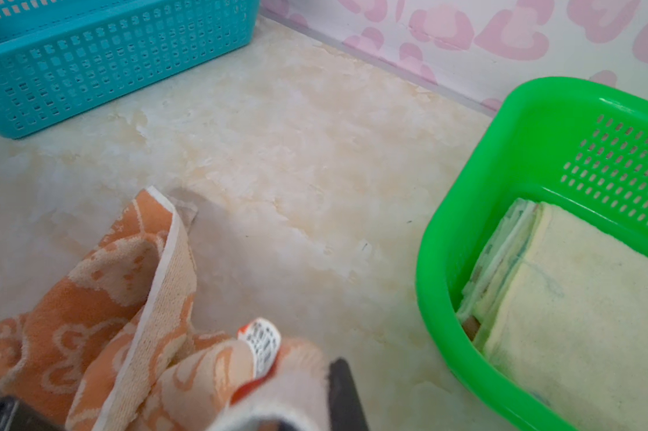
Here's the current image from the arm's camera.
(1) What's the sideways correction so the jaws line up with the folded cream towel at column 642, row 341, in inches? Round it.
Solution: Estimate: 8 inches to the right.
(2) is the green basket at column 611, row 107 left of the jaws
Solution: No.
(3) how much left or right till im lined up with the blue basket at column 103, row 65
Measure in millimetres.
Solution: It's 204 millimetres to the left.
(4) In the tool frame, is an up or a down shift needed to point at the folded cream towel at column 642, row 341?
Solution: Shift down.
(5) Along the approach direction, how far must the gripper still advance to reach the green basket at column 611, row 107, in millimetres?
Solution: I'd say 235 millimetres.
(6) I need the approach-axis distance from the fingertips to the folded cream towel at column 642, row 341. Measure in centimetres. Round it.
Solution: About 10 centimetres.
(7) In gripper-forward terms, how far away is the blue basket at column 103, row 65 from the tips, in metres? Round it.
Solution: Roughly 0.31 metres.
